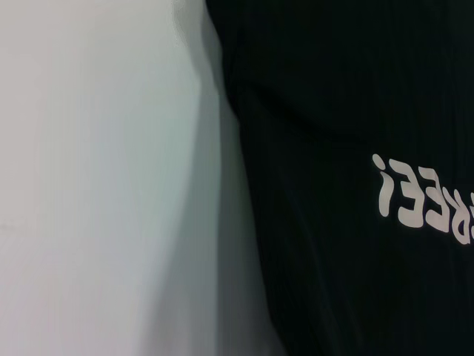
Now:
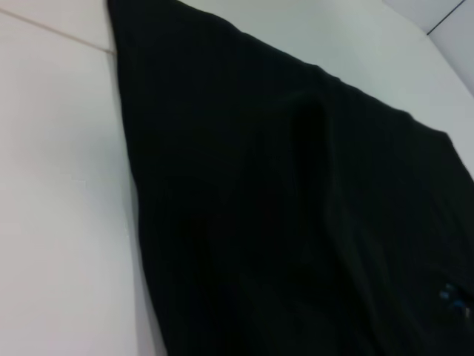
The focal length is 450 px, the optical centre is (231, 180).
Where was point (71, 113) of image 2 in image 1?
out of view
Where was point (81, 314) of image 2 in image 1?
[136, 88]
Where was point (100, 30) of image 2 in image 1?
out of view
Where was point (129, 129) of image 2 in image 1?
out of view
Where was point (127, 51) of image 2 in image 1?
out of view
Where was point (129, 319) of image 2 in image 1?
[175, 101]
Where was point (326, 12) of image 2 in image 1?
out of view
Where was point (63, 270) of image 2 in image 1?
[120, 47]
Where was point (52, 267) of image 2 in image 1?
[111, 43]
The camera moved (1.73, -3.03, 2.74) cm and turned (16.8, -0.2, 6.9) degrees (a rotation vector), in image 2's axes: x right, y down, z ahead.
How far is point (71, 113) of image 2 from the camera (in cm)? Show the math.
In image 1: out of view, so can't triangulate
Depth by eye ≈ 25.5 cm
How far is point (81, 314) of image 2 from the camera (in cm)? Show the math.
In image 1: (136, 88)
Lens distortion: small
With the camera's turn undone = (136, 88) rotated by (-16.8, 0.2, -6.9) degrees = (137, 233)
Shift in y = 233 − 314 = -81 px
Pixels from centre = 233 − 180 = 53 px
Depth = (focal length × move down − pixels from centre × move ahead) ÷ shift = (450 × (-3.03) − 53 × 2.74) ÷ (-81) = (-1363.5 − 145.22) ÷ (-81) = -1508.72 ÷ (-81) = 18.6 cm
